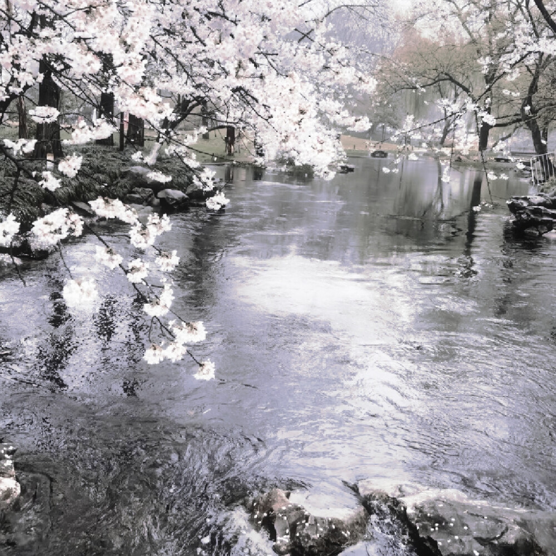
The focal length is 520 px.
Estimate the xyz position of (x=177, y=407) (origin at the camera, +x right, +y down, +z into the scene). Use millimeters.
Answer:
(-1077, 1387, 5535)

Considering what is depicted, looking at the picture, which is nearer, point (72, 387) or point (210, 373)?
point (210, 373)

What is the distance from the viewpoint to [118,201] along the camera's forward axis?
163 inches

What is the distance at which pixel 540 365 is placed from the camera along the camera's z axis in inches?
265

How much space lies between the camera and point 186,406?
18.3 feet

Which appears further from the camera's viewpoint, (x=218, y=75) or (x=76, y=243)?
(x=76, y=243)

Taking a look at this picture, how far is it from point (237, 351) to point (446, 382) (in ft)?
8.83

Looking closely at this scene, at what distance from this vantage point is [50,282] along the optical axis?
8977mm

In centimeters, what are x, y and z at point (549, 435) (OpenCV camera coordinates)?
(278, 161, 527)

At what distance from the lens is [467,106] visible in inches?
264

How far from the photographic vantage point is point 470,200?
22.4 meters

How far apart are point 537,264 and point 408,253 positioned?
2.87 metres

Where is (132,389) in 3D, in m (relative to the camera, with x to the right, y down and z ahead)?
(-1.64, 1.26, 5.82)

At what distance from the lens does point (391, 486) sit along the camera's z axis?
443cm

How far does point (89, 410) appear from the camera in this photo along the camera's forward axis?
211 inches

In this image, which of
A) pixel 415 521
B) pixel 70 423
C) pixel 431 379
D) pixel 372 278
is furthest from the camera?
pixel 372 278

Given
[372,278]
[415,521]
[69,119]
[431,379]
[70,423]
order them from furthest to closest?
1. [69,119]
2. [372,278]
3. [431,379]
4. [70,423]
5. [415,521]

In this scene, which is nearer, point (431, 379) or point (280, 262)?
point (431, 379)

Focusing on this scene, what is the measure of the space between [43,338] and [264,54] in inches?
189

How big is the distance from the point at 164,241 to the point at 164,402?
751 cm

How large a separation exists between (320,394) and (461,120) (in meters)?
5.54

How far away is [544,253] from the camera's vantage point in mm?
12805

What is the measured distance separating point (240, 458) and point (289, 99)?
394 centimetres
